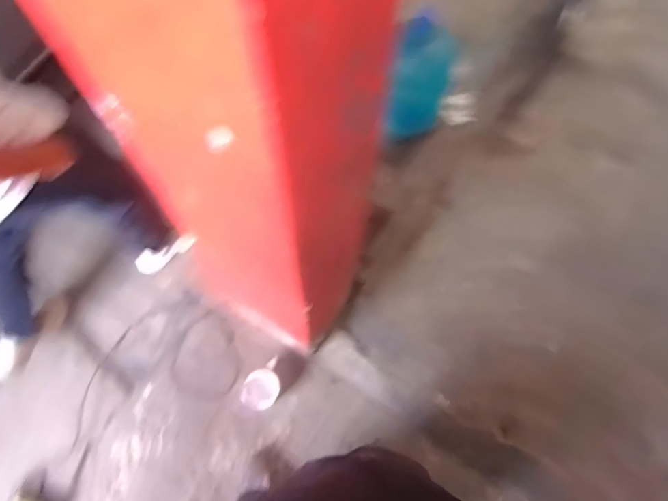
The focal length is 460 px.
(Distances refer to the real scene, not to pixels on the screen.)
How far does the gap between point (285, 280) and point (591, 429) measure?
38.06 inches

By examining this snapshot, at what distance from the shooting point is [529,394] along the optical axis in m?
1.41

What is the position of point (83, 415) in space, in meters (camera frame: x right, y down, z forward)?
(-0.785, 0.516, 1.406)

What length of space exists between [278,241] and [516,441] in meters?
0.93

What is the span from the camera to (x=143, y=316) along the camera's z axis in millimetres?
1520

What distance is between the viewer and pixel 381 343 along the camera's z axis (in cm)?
155.7

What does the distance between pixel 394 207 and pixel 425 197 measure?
0.12 m

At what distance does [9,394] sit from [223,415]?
685mm

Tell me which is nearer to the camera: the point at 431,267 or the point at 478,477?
the point at 478,477

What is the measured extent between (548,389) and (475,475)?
0.33 metres

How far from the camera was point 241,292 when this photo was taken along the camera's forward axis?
4.951 feet

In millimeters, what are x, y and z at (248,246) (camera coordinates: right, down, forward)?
(-288, -12, 1523)

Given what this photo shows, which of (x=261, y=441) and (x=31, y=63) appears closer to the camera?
(x=31, y=63)

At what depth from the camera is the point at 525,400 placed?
1.41 meters

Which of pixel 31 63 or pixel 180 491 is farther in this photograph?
pixel 180 491

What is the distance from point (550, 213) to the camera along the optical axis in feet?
5.07

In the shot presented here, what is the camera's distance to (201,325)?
4.871 ft

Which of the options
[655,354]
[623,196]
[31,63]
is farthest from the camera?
[623,196]

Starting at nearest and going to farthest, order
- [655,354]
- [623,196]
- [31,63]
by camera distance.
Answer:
1. [31,63]
2. [655,354]
3. [623,196]

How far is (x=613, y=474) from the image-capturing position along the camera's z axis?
1.26m

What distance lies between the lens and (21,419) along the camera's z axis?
1398 millimetres

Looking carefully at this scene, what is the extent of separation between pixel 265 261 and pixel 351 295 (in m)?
0.30

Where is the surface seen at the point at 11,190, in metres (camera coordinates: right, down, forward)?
(-0.589, -0.109, 0.814)
